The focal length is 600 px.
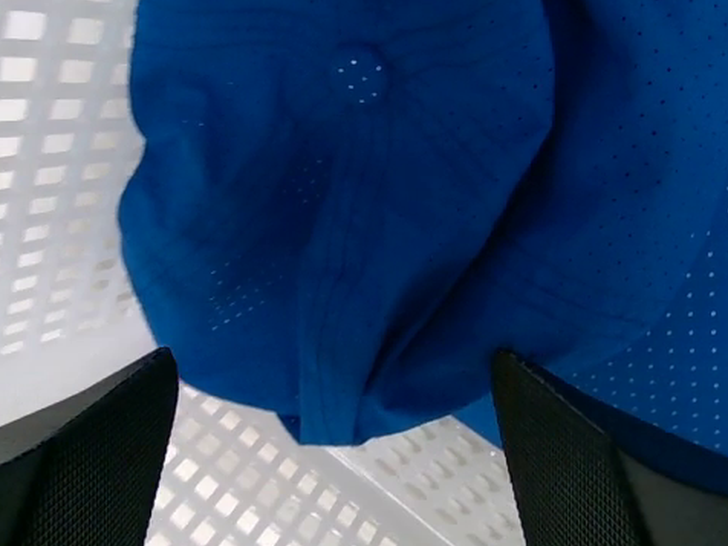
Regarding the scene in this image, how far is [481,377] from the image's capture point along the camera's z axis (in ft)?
0.52

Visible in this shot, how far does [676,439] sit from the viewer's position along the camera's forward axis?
0.302 ft

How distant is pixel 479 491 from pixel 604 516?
151 mm

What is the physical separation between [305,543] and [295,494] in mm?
19

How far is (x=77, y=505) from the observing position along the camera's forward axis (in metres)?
0.09

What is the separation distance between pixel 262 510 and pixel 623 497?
179 mm

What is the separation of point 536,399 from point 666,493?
48mm

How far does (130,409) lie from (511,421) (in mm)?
82

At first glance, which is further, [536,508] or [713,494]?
[536,508]

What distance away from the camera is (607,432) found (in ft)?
0.30

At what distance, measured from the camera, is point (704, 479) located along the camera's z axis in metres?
0.07

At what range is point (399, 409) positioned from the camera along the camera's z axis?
16.7 centimetres

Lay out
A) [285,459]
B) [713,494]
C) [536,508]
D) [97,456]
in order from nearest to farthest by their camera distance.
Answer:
1. [713,494]
2. [97,456]
3. [536,508]
4. [285,459]

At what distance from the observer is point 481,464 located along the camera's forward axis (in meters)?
0.23

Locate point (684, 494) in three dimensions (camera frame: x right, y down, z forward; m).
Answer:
(0.036, 0.025, 0.068)

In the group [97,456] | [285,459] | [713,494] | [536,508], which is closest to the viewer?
[713,494]

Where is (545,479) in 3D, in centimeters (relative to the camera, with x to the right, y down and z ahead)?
(3.4, 3.9, 11.3)

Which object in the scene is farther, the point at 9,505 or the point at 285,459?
the point at 285,459

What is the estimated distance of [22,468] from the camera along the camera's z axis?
75 millimetres

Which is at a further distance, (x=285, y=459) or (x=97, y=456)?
(x=285, y=459)

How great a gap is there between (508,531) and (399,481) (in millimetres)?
46

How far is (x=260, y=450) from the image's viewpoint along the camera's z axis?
245 millimetres

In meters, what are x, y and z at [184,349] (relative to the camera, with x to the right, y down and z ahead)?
(-0.057, 0.023, 0.185)
